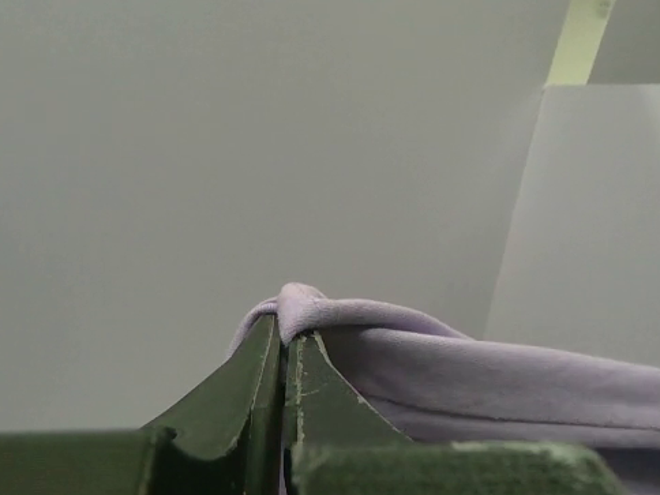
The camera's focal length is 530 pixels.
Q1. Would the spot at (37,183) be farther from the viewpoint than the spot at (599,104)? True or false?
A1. False.

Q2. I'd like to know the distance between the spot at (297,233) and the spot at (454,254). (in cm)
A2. 36.0

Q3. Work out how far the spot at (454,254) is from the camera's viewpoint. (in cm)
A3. 105.5

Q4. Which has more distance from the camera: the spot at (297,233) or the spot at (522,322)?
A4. spot at (522,322)

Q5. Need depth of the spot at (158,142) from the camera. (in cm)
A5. 70.5

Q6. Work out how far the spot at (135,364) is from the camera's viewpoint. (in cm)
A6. 77.3

